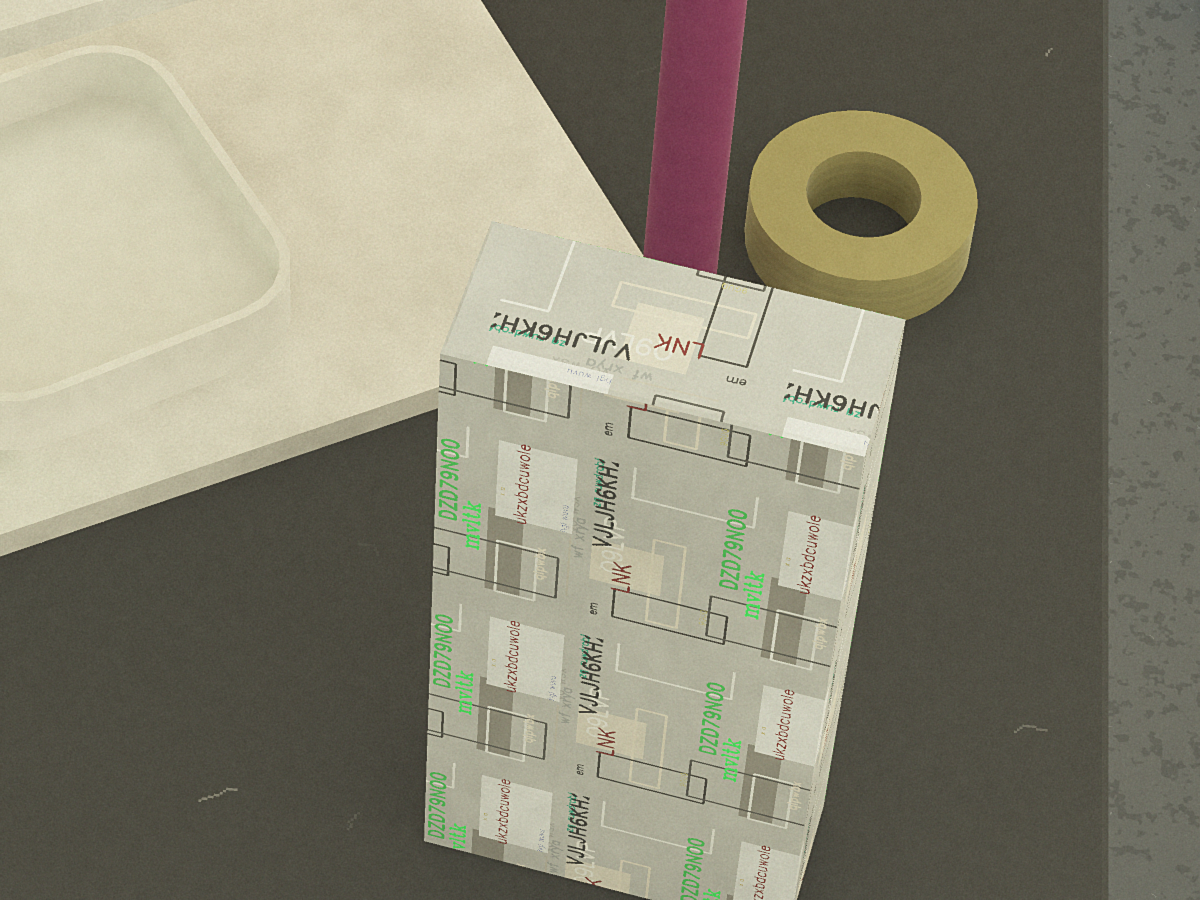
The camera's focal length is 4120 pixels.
**Question:** How far apart are the surface at (875, 489) and the box seen at (646, 566) in real space, point to point? Use centimeters.
**Answer:** 5.7cm

**Question:** By what amount is the surface at (882, 481) deeper than the surface at (583, 500)? Use centimeters.
**Answer:** 20.1cm

**Question:** How far is the surface at (549, 576) from where the picture was taken? Use centimeters.
**Answer:** 92.2cm

**Question:** Given the surface at (875, 489) and the surface at (426, 559), return the one farther from the camera.
**Answer:** the surface at (426, 559)

**Question:** Straight-line distance, the surface at (766, 212) to the surface at (426, 559)? Use centimeters.
**Answer:** 14.2cm

**Question:** Would you say the surface at (766, 212) is behind the box seen at (646, 566), depth-wise, from the camera's view?
**Answer:** yep

**Question:** The surface at (122, 182) — depth? Use centimeters.
**Answer:** 113.5cm

